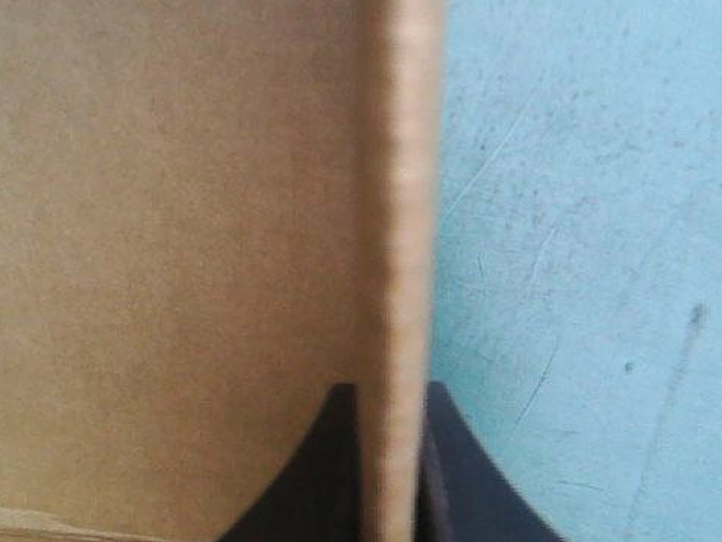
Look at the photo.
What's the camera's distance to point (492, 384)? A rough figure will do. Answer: Approx. 34 cm
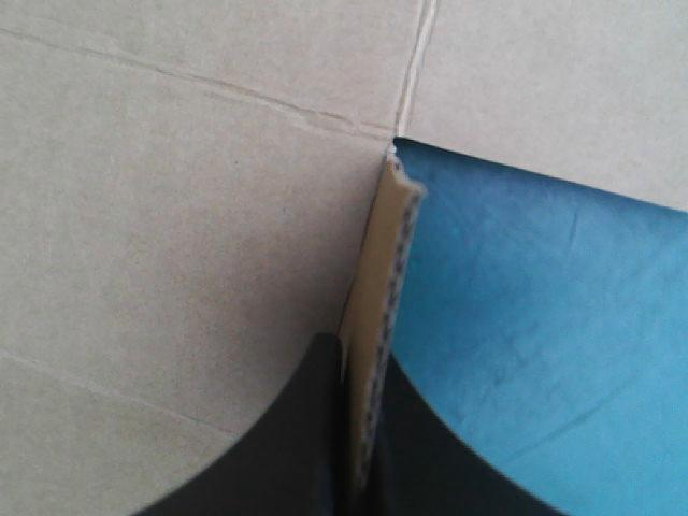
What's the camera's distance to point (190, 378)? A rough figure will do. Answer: Approx. 18 cm
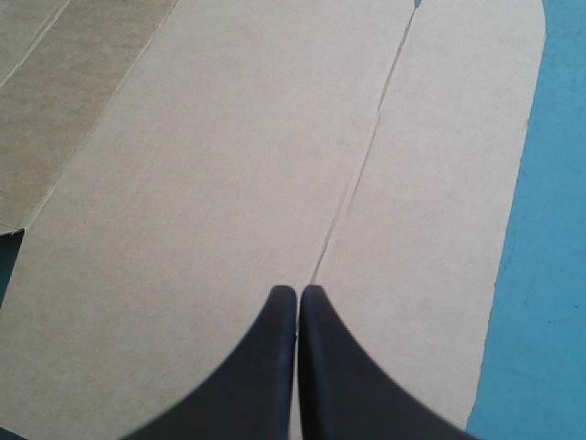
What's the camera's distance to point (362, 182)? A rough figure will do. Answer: Approx. 30 cm
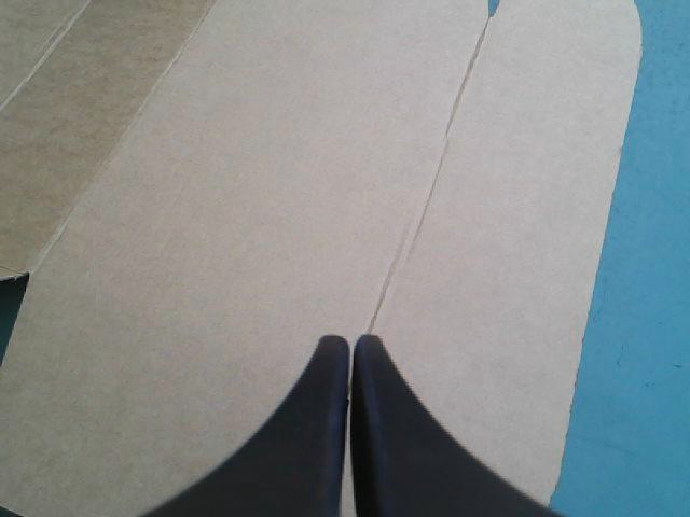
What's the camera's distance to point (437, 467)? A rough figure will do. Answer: Approx. 7 cm
